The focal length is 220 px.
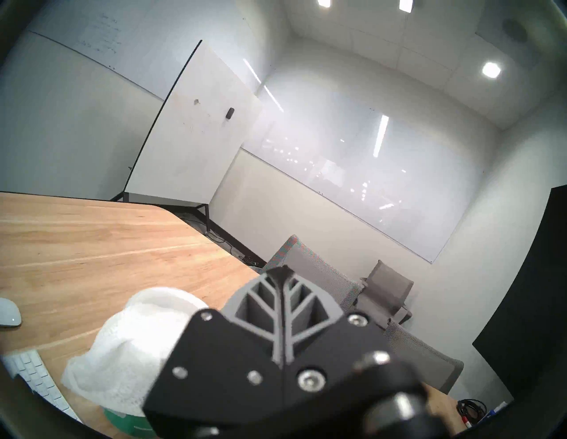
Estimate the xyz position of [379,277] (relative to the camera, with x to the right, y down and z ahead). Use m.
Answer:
(1.086, 0.696, 2.280)

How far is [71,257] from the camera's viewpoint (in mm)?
415

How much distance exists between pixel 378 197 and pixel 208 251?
2.17 metres

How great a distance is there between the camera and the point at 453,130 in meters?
2.19

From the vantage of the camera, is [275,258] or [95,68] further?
[95,68]

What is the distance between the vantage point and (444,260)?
203.0cm

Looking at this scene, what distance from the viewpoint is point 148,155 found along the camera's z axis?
1.82m

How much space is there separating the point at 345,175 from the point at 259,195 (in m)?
1.16

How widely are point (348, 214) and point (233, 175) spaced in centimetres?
166.3

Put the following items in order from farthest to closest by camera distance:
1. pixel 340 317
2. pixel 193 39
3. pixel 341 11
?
pixel 341 11 → pixel 193 39 → pixel 340 317

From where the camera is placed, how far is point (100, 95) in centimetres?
139.0

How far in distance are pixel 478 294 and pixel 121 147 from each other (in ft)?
10.21

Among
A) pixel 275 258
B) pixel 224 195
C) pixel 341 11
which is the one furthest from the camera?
pixel 224 195

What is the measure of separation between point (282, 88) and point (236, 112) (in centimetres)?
90.4

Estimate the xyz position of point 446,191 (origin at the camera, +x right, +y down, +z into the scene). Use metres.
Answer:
(1.864, -0.247, 2.201)

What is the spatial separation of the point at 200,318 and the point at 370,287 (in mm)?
2498

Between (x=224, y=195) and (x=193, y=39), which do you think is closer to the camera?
(x=193, y=39)

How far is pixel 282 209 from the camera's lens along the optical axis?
280.8 cm

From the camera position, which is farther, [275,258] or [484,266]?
[484,266]

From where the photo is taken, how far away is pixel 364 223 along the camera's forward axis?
2.48 meters

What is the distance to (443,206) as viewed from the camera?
221.0 cm

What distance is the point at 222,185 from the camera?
309.6cm

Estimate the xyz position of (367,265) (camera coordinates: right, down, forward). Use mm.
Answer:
(1014, 602, 2448)
